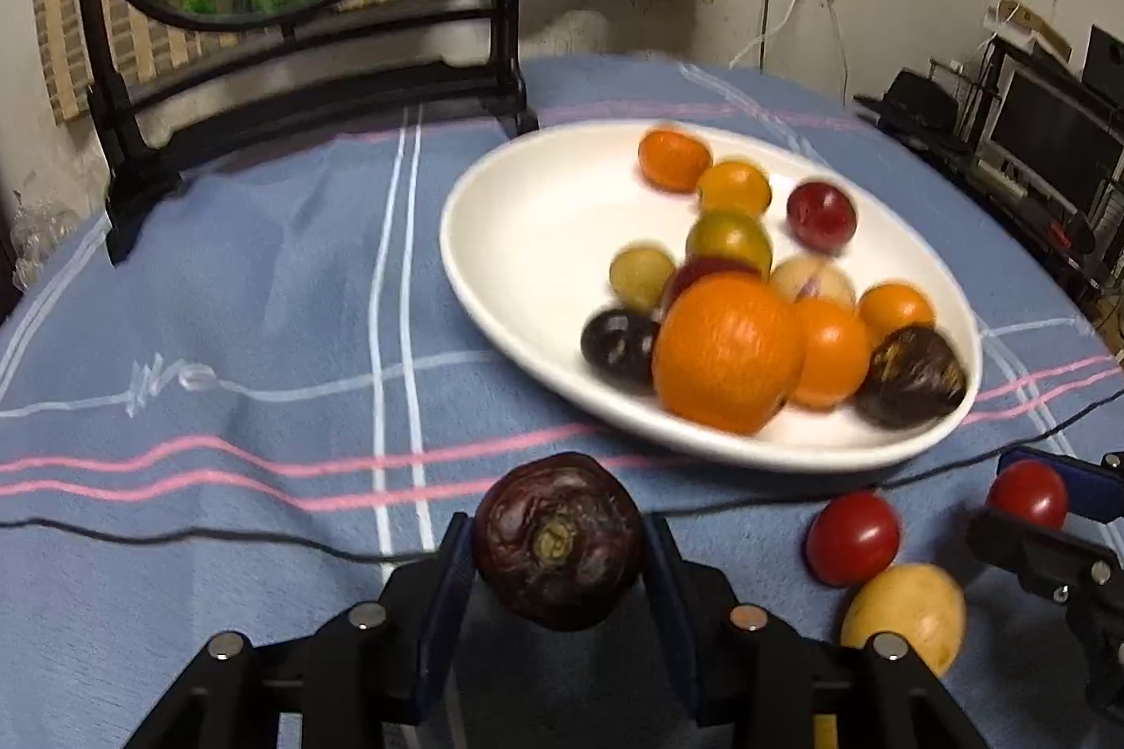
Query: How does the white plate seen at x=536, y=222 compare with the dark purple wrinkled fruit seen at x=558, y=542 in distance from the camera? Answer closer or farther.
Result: Farther.
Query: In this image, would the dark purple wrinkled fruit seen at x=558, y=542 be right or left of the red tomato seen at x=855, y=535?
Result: Left.
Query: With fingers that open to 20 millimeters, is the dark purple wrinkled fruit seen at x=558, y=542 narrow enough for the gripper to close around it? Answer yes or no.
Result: No.
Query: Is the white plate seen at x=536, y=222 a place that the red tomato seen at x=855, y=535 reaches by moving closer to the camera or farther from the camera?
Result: Farther.
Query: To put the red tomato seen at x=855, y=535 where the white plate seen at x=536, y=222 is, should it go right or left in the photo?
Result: Left.
